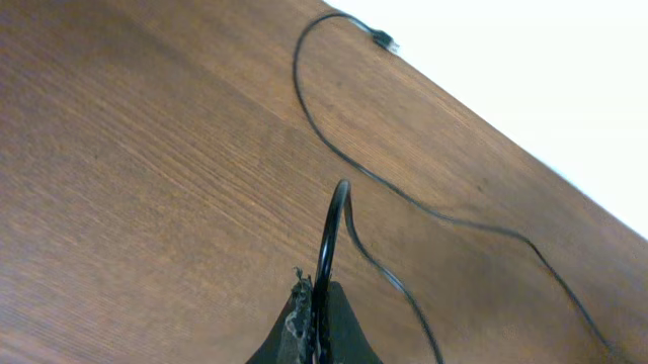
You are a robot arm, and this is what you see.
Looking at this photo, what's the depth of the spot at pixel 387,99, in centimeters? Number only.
35.5
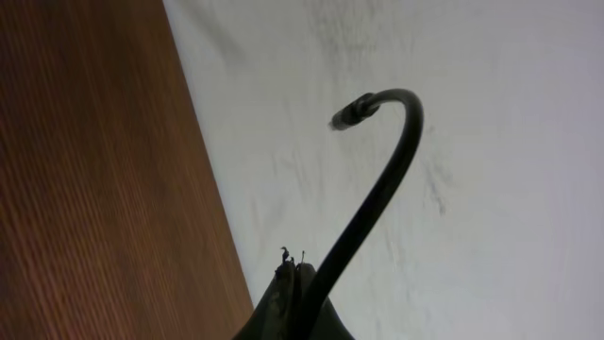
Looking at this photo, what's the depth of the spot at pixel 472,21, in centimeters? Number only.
18.8
